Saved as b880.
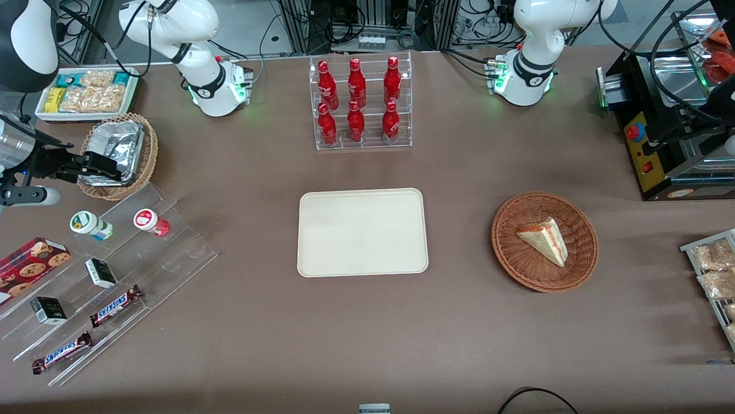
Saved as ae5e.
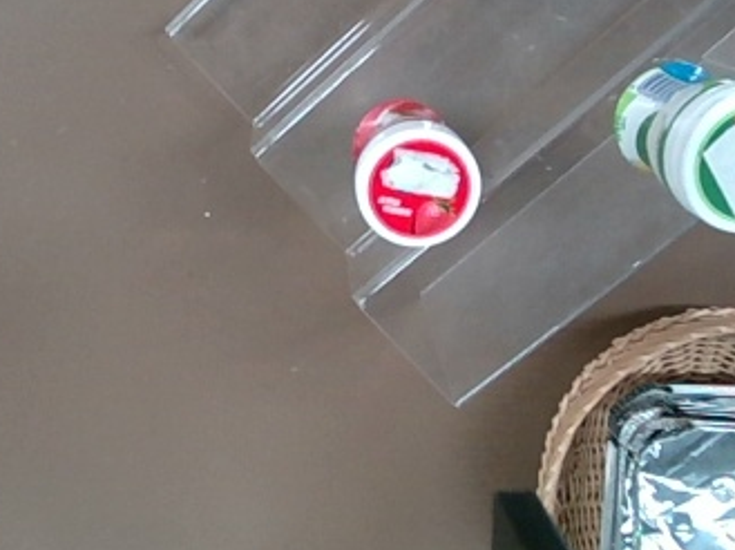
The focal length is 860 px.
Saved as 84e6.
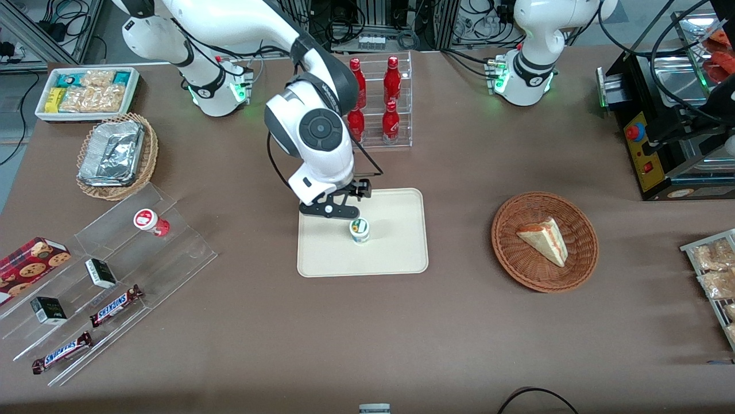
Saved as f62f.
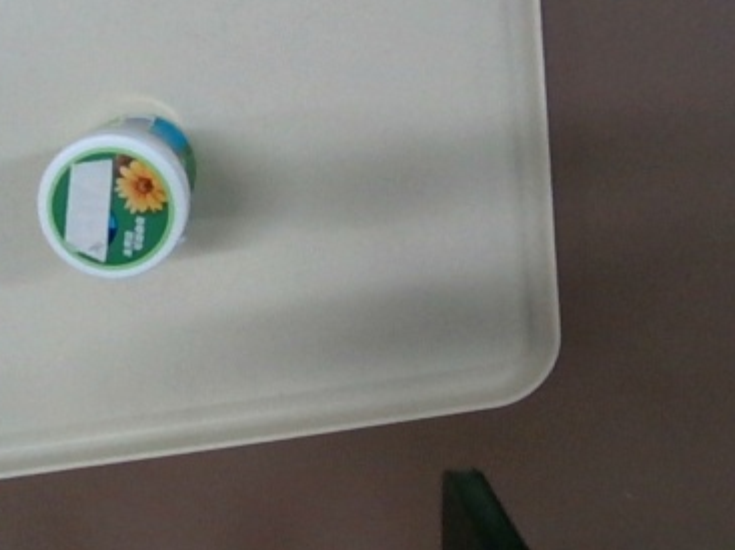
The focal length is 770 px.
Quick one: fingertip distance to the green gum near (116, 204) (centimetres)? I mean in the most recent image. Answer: about 14.5 cm
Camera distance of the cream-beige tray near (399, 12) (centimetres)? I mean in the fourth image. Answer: about 35.0 cm
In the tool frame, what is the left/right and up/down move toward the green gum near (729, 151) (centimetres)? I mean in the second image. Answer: right 16.3 cm, up 5.2 cm
